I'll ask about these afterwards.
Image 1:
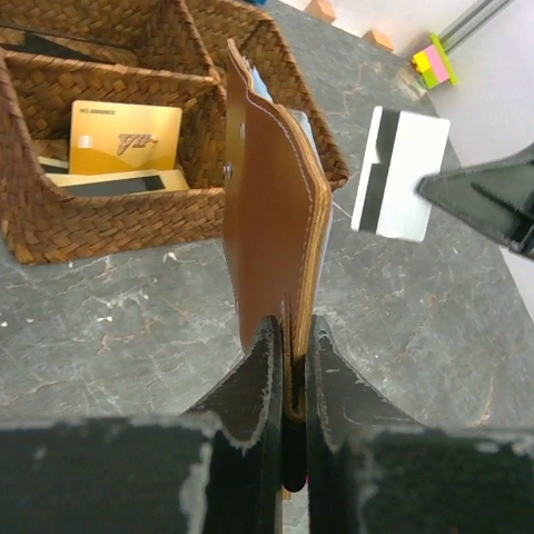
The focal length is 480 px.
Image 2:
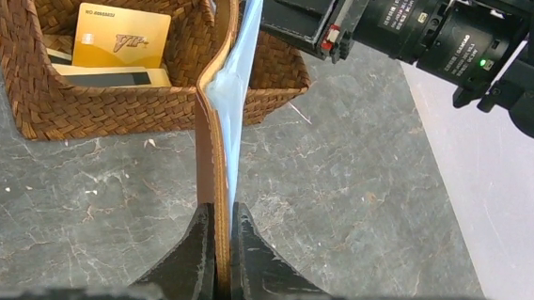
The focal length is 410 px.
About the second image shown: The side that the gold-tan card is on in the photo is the left.
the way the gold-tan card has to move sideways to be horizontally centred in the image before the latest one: right.
